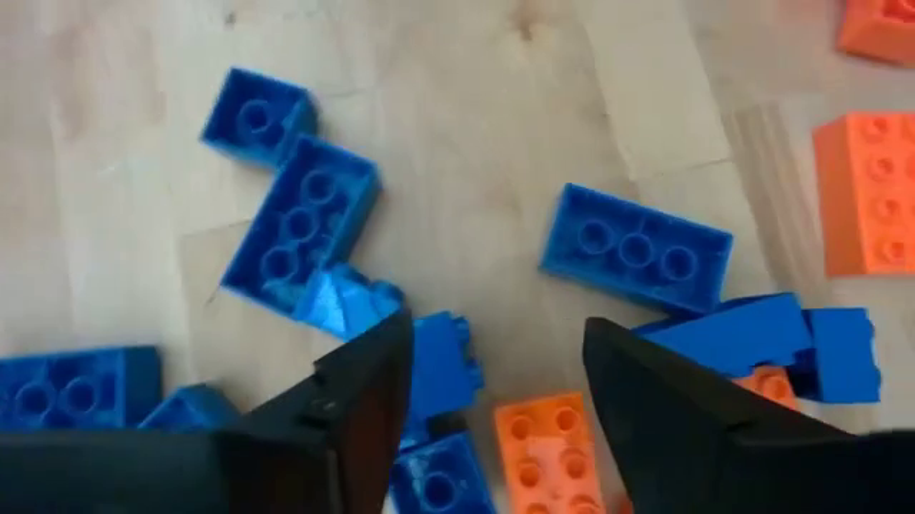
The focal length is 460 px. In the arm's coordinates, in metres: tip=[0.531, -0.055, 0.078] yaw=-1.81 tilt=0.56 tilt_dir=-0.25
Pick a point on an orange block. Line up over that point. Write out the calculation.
Orange block: pixel (548, 443)
Going straight down, the gripper lands at: (487, 349)
Error right in the image ≈ 0.019 m
Error up in the image ≈ -0.032 m
Image right, in the arm's axes = (cos(yaw), sin(yaw)) = (cos(-1.81), sin(-1.81)) = (-0.237, -0.972)
Image up, in the arm's axes = (-sin(yaw), cos(yaw)) = (0.972, -0.237)
Move = error right × image right + error up × image up = 0.019 × (-0.237, -0.972) + (-0.032) × (0.972, -0.237) = (-0.036, -0.011) m
Target = tip + move = (0.531, -0.055) + (-0.036, -0.011) = (0.495, -0.066) m
Length of the move = √((-0.036)² + (-0.011)²) = 0.038 m
Already lined up (within 0.02 m)? 0.038 ≥ 0.02, so no
